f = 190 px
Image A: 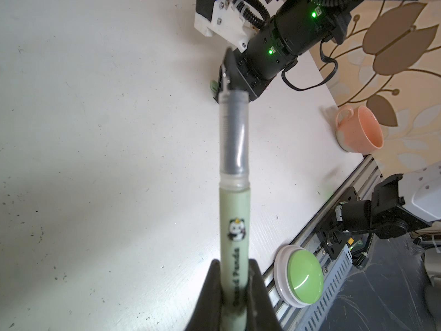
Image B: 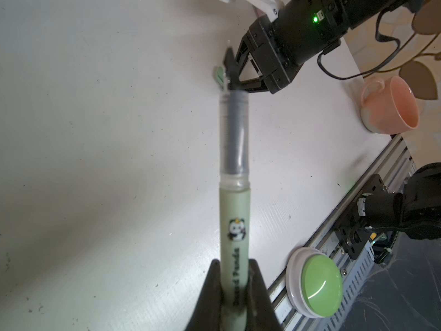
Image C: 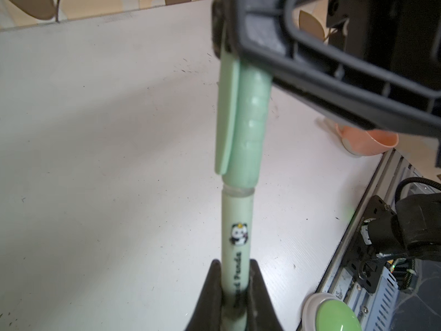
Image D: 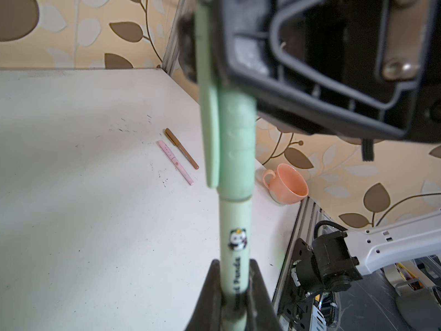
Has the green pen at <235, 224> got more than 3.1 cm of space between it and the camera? yes
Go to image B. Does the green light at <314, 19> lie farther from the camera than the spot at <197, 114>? no
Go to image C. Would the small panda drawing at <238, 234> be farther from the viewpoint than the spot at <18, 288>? no
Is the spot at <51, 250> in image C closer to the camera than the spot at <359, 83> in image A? yes
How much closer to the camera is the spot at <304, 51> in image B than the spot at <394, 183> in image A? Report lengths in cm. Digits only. 11.8
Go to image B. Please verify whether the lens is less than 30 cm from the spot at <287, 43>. yes
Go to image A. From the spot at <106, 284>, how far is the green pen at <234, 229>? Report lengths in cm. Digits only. 21.4
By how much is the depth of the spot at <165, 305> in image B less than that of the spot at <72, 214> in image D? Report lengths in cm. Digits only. 10.6
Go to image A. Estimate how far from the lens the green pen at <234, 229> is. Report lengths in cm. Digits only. 6.6
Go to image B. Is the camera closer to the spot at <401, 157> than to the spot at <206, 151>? no
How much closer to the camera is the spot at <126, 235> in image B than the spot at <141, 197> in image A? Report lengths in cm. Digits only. 4.2
